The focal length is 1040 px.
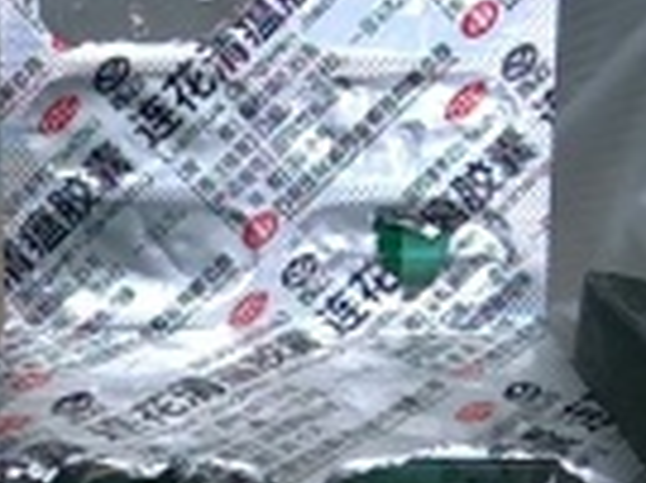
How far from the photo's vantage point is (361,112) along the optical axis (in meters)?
0.13

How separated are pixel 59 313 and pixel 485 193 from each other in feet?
0.18

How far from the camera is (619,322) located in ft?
0.34

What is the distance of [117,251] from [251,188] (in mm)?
18

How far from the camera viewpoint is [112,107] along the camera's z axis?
0.421 ft

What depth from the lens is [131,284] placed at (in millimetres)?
130

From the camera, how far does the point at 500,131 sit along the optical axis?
0.434 ft

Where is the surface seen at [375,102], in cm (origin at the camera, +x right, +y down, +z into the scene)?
(0.6, -1.7, 13.1)

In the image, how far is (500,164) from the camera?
0.13 metres

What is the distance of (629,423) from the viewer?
99mm

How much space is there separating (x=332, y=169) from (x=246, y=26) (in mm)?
20

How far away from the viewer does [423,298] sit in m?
0.13

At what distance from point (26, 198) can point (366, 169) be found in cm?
4.2

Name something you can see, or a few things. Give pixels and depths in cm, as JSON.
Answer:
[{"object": "silver foil blister pack", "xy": [279, 222], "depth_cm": 13.1}]

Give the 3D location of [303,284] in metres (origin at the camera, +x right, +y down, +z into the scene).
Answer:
(-0.003, 0.006, 0.132)
